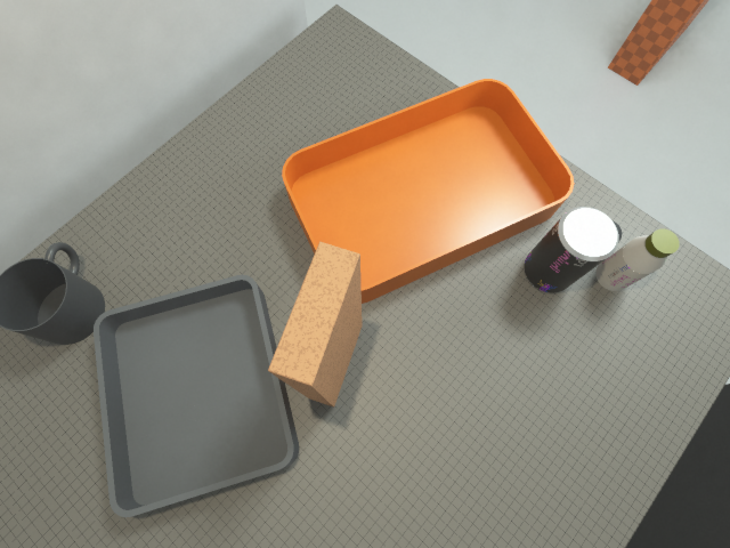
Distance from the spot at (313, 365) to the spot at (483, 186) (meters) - 0.430m
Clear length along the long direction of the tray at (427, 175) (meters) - 0.340m
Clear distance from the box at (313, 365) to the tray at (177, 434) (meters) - 0.023m
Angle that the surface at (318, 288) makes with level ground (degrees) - 0°
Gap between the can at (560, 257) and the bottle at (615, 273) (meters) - 0.031m
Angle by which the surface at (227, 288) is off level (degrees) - 87°
